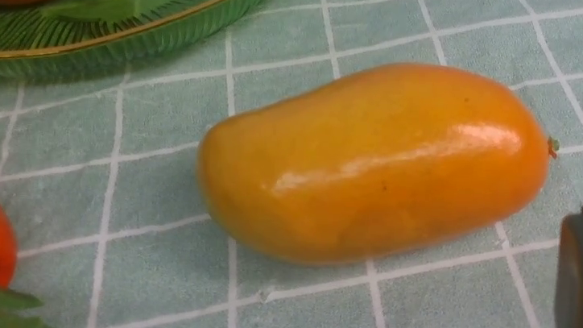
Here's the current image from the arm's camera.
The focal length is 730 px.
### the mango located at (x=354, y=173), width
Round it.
6 cm

